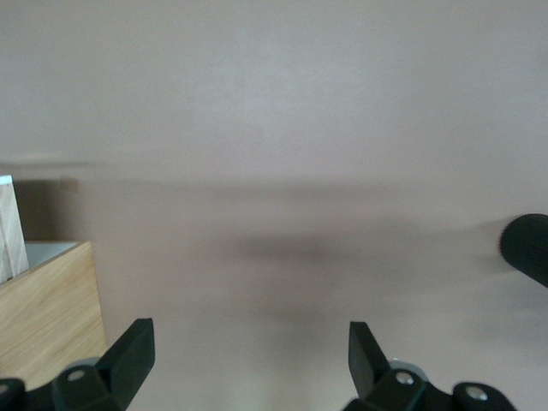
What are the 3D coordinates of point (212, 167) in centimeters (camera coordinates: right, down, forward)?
(-9.8, -6.1, 51.3)

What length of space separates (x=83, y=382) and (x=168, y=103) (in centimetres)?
45.2

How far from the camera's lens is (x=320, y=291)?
21.96 inches

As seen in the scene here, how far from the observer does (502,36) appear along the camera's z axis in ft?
1.509

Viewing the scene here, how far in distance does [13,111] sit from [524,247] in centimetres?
79.0

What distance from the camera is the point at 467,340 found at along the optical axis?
1.880ft

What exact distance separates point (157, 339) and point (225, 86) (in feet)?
1.472

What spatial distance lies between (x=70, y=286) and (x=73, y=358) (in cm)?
11.2

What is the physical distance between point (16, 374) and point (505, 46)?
2.540 feet

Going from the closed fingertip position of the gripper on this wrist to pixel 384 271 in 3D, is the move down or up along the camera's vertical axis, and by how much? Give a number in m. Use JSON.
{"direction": "down", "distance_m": 0.046}

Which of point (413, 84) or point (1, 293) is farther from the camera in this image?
point (413, 84)

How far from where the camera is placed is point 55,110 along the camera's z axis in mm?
497

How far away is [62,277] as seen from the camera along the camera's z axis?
18.84 inches

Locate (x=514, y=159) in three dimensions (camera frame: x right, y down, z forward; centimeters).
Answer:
(36.2, -7.2, 50.0)

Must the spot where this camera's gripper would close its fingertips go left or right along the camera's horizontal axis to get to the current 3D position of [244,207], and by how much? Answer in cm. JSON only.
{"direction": "left", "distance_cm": 3.9}

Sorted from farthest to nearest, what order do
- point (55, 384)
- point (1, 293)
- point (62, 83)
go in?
point (62, 83) > point (1, 293) > point (55, 384)

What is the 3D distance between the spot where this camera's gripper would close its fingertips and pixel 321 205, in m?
0.374

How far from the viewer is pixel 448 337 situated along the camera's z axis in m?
0.573

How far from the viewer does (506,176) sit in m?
0.506

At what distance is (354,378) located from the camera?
0.135 metres

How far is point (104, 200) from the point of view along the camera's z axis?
52.9 centimetres

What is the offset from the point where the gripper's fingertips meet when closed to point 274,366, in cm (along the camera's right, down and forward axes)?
(0.8, 22.9, 43.1)

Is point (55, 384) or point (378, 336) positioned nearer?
point (55, 384)

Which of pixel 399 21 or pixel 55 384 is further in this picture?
pixel 399 21

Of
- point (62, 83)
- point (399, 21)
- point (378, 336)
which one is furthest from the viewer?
point (378, 336)

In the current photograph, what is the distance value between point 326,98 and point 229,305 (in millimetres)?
371

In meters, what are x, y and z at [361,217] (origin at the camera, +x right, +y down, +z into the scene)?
(0.136, 0.016, 0.526)
